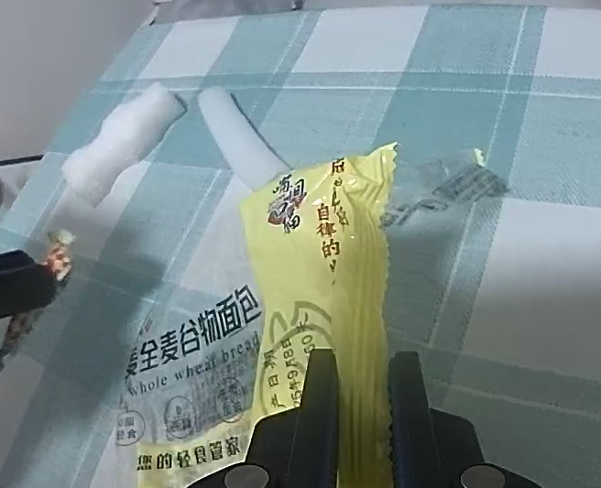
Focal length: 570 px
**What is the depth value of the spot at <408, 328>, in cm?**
20.8 cm.

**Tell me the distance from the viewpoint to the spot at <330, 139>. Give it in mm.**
277 mm.

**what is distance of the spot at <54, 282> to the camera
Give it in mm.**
219 mm.

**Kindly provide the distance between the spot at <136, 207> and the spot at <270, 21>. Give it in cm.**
15.4 cm.

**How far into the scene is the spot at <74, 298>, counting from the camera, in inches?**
11.9 in.

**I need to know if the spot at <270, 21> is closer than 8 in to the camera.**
Nope.

